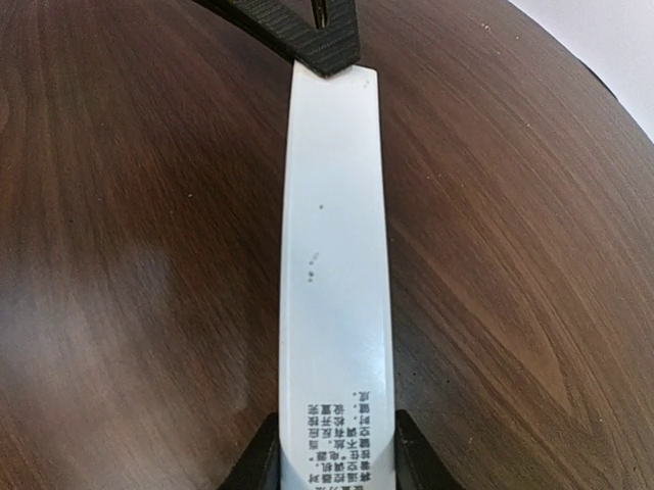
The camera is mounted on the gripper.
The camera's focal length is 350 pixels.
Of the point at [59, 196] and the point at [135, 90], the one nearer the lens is the point at [59, 196].
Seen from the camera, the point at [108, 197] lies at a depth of 0.135 m.
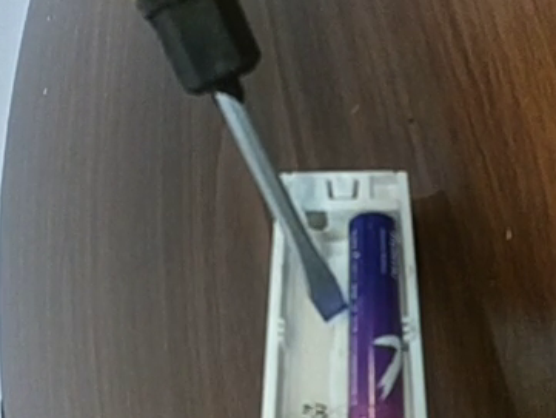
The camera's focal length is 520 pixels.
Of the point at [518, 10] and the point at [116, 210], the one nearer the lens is the point at [518, 10].
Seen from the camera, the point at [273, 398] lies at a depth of 0.088 m.
